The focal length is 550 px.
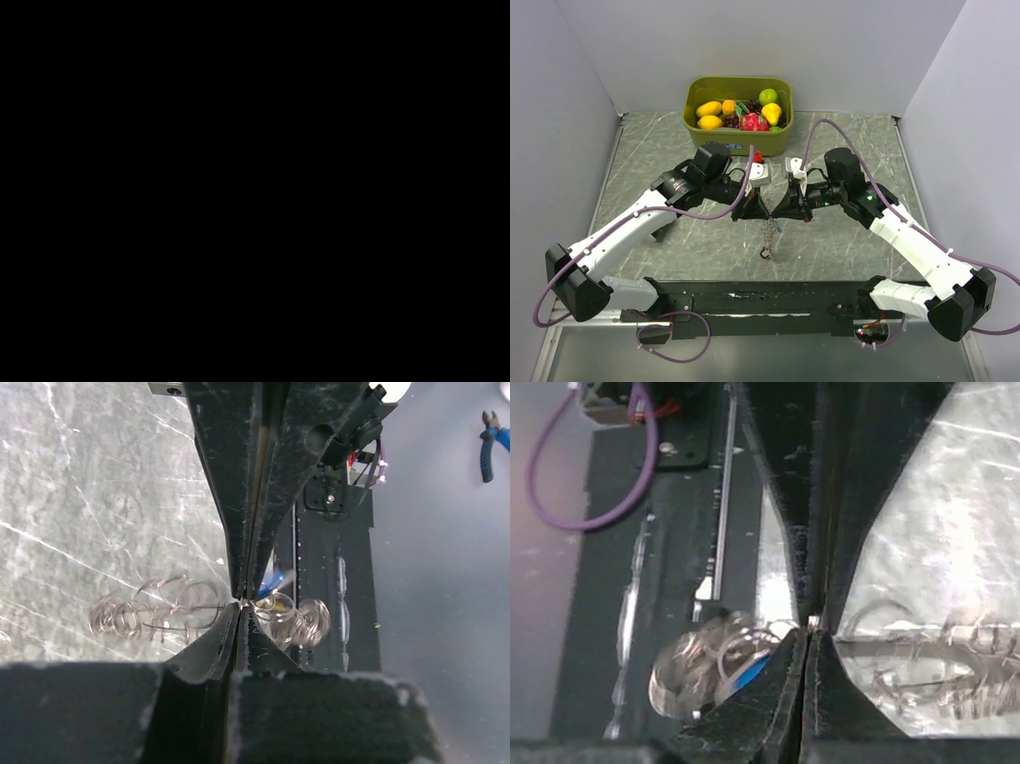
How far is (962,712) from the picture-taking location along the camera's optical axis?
14.77 inches

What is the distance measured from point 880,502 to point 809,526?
0.67 inches

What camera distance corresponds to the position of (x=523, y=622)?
0.48 m

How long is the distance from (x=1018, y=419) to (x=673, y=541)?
12.23 inches

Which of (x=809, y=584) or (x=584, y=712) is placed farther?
(x=584, y=712)

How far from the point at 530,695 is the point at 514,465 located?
0.22 meters

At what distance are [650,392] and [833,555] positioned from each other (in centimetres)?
42.8

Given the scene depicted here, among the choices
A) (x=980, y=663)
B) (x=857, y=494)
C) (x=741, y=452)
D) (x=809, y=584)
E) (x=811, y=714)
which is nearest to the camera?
(x=811, y=714)

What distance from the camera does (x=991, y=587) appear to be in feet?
1.32

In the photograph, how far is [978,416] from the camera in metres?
0.46

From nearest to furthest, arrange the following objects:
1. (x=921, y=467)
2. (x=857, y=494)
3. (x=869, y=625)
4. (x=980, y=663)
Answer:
(x=857, y=494), (x=980, y=663), (x=869, y=625), (x=921, y=467)

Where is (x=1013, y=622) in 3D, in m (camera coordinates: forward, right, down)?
(0.388, 0.184, 0.037)

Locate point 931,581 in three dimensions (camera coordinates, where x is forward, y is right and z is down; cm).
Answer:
(41.4, 12.9, 0.7)

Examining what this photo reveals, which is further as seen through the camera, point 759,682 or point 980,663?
point 980,663

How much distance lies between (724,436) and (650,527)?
10.7cm

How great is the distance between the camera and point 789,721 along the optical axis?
3.48 inches

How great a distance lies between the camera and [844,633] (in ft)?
1.36

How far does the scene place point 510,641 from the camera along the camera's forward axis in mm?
474

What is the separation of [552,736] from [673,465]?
242 millimetres

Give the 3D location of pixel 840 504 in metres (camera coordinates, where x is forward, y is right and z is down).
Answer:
(0.121, 0.017, -0.015)

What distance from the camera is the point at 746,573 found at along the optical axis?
45.3 cm

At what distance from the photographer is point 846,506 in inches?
4.75

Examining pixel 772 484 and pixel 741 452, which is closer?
pixel 772 484
